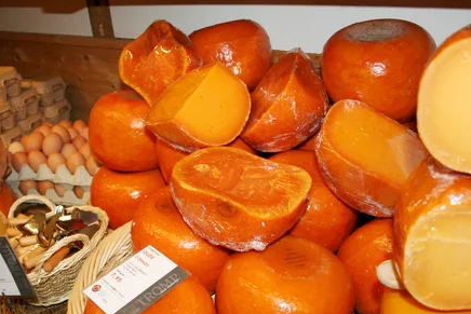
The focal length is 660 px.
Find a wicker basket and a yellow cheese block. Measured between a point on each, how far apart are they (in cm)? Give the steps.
Wicker basket: at (66, 267), depth ≈ 77.5 cm
Yellow cheese block: at (201, 109), depth ≈ 68.6 cm
Offset across the image ≈ 23.9 cm
Depth offset = 77.5 - 68.6 = 8.9 cm
Straight-line distance = √(offset across the image² + depth offset²) = √(23.9² + 8.9²) = 25.5 cm
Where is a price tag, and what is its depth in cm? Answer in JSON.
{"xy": [135, 285], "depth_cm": 63.2}
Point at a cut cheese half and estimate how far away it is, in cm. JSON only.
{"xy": [366, 157], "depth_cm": 62.9}
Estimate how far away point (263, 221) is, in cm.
61.1
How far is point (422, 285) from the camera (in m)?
0.513
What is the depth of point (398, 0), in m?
0.794
